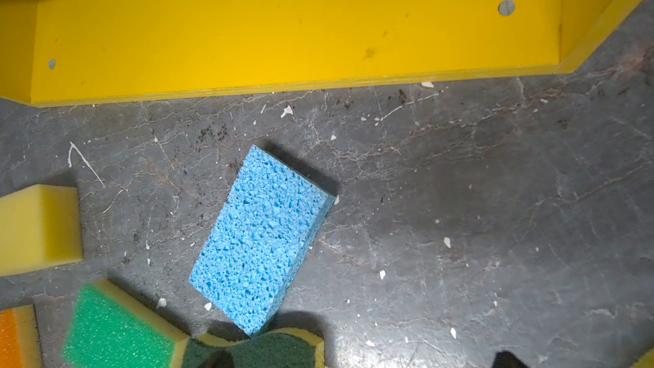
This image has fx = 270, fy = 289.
Q1. As the frame is displayed, does the light blue sponge at (273, 212) sit down or up from the bright green sponge at (124, 346)?
A1. Up

Q2. Imagine someone sliding the light blue sponge at (273, 212) over to the bright green sponge at (124, 346). Right or left, in the image?
A2. Left

Q3. Is a 2 in forward movement of the gripper going to overshoot the light blue sponge at (273, 212) with the fingertips?
A3. No

